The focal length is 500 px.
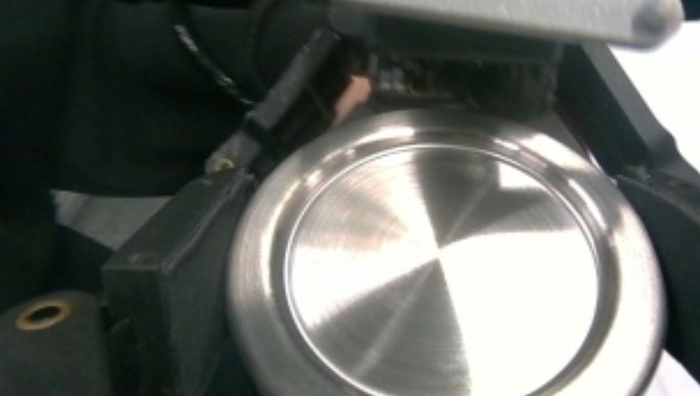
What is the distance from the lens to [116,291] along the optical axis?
67 millimetres

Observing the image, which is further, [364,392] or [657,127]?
[657,127]

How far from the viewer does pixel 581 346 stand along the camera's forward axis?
0.068m

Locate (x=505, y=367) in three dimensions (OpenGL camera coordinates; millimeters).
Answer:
(21, -23, -67)

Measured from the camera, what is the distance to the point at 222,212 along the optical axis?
0.274 feet

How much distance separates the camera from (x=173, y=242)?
7.1 cm

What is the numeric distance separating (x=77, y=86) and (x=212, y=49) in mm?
100

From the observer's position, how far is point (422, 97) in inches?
5.15

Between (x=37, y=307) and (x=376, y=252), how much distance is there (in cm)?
4.5

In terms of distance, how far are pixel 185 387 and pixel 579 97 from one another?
113 mm

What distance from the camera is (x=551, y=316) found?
0.233 ft

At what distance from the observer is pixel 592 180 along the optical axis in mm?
83

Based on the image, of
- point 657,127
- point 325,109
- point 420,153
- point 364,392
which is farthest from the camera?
point 325,109

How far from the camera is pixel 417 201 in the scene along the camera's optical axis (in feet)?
0.274

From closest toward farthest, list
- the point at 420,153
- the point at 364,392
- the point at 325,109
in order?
the point at 364,392
the point at 420,153
the point at 325,109

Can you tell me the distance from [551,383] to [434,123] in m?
0.048

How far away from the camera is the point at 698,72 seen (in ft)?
1.288

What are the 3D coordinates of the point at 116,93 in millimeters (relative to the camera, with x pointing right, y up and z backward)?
(-137, 62, -302)

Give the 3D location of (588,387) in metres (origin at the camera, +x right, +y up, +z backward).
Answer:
(0.031, -0.025, -0.064)

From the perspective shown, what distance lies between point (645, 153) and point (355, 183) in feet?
0.250

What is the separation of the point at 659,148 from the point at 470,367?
0.270 ft

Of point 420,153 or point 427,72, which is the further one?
point 427,72

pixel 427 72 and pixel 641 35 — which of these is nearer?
pixel 641 35
